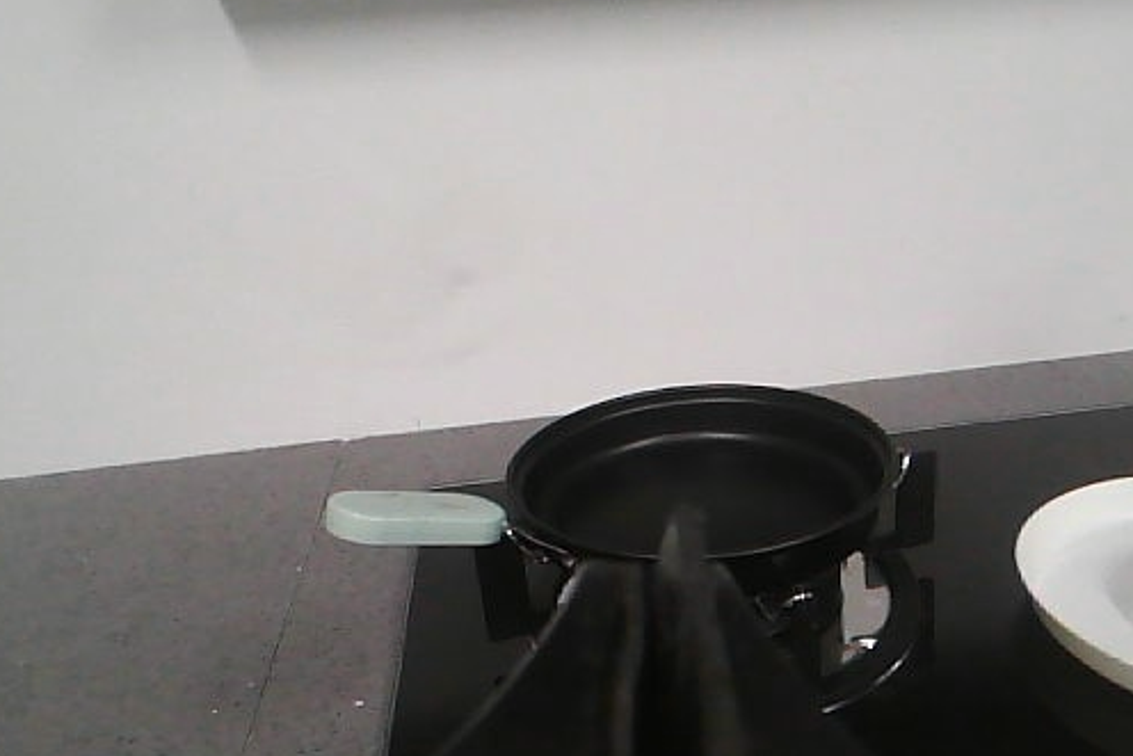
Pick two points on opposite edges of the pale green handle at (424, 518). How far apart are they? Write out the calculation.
True size ≈ 6.3 cm
Edges: (325, 518), (505, 518)
Apparent size = 505 - 325 = 180 px
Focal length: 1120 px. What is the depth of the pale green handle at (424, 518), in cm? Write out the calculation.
Distance = focal length · true size / apparent size = 1120 · 6.3 / 180 = 39.2 cm
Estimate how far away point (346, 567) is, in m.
0.600
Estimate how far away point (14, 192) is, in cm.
67.0
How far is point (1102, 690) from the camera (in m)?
0.458
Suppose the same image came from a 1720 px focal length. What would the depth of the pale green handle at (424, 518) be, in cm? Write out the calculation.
Distance = focal length · true size / apparent size = 1720 · 6.3 / 180 = 60.2 cm
